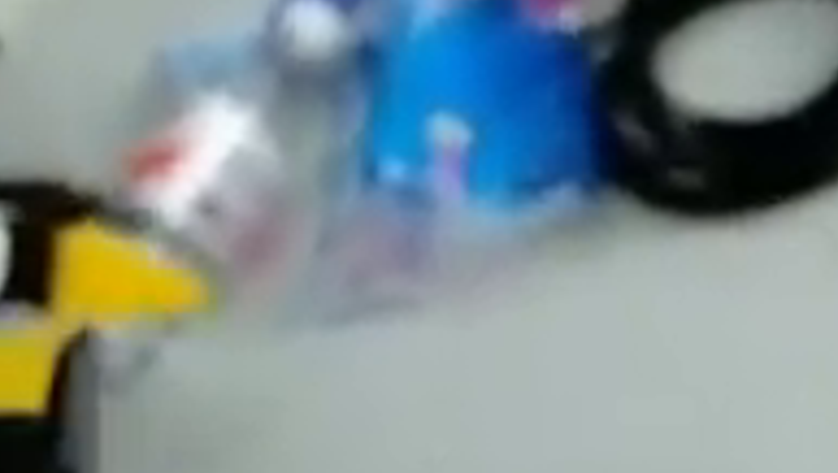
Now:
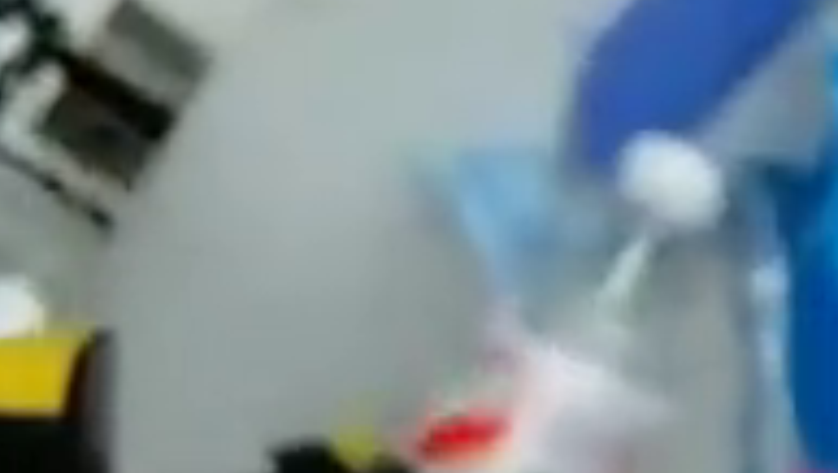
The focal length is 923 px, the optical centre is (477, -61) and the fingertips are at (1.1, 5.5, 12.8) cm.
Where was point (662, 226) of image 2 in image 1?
[291, 60]
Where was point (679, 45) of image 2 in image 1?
out of view
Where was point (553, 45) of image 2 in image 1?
out of view
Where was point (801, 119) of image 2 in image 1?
[388, 8]
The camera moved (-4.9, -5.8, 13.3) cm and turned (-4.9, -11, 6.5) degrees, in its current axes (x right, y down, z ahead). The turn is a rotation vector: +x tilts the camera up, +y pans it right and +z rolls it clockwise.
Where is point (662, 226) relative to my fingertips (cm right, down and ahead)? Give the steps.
Match in image 1: (291, 60)
Lens distortion: small
With the camera's turn undone = (291, 60) rotated by (4.9, 11, -6.5) degrees = (481, -11)
Shift in y = -11 - 226 = -237 px
Pixels from centre = -11 - (-61) = 50 px
Depth = (focal length * move down - pixels from centre * move ahead) / shift = (923 * (-5.8) - 50 * 13.3) / (-237) = (-5353.4 - 665) / (-237) = -6018.4 / (-237) = 25.4 cm
Right of the camera: about 5.3 cm
Down from the camera: about 8.3 cm
Offset = (right, down, depth) - fingertips = (5.3, 8.3, 25.4) - (1.1, 5.5, 12.8) = (4.2, 2.8, 12.6) cm
Between the fingers? no
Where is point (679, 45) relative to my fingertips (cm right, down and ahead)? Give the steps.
Match in image 1: out of view, so can't triangulate
Depth by eye: about 32.4 cm
Right of the camera = (x - centre x) * depth / focal length = (679 - 477) * 32.4 / 923 = 7.1 cm
Down from the camera = (y - centre y) * depth / focal length = (45 - (-61)) * 32.4 / 923 = 3.7 cm
Offset = (right, down, depth) - fingertips = (7.1, 3.7, 32.4) - (1.1, 5.5, 12.8) = (6.0, -1.8, 19.6) cm
Between the fingers? no
